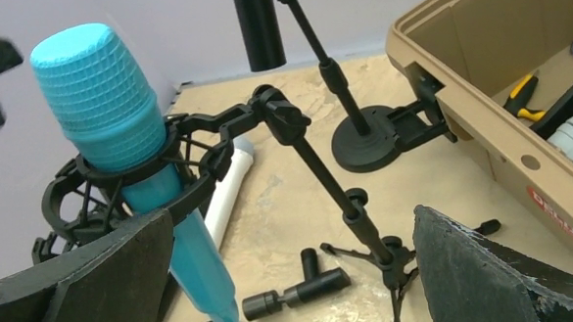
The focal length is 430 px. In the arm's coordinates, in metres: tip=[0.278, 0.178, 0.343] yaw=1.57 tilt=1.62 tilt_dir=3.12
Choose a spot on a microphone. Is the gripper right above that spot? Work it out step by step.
Microphone: at (100, 95)
Going straight down, the gripper lands: below the image
Error right in the image ≈ -0.061 m
Error up in the image ≈ 0.060 m
Image right, in the arm's axes = (cos(yaw), sin(yaw)) = (cos(1.57), sin(1.57)) = (0.001, 1.000)
Image up, in the arm's axes = (-sin(yaw), cos(yaw)) = (-1.000, 0.001)
Move = error right · image right + error up · image up = -0.061 · (0.001, 1.000) + 0.060 · (-1.000, 0.001) = (-0.060, -0.061) m
Goal = tip + move = (0.278, 0.178) + (-0.060, -0.061) = (0.218, 0.117) m
Distance to move = √((-0.060)² + (-0.061)²) = 0.086 m
Lined up (within 0.02 m)? 0.086 ≥ 0.02, so no
